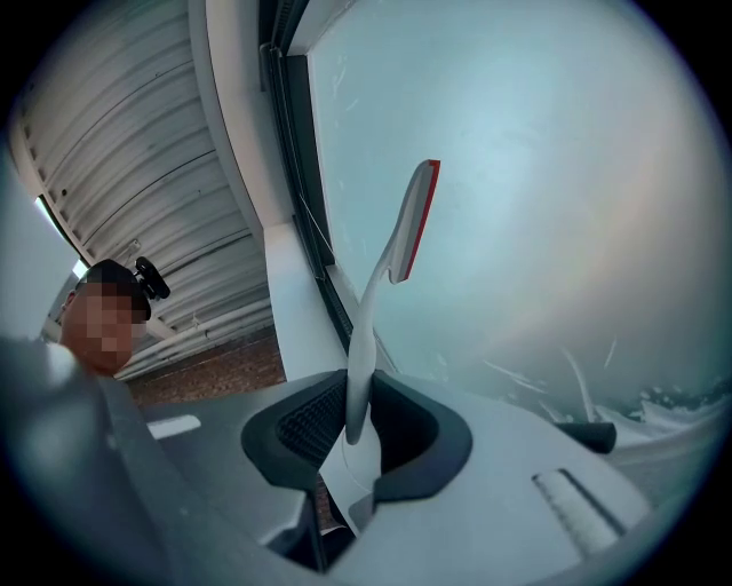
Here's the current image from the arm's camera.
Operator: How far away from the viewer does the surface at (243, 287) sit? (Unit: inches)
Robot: 63.5 inches.
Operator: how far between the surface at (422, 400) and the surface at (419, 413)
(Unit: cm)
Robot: 0.6 centimeters.
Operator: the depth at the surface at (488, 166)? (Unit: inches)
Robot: 3.4 inches.
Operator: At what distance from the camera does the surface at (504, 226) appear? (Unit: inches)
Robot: 3.8 inches.
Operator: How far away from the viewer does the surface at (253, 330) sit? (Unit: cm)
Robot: 164.7 centimeters.
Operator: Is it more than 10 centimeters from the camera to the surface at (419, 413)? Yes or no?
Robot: No.
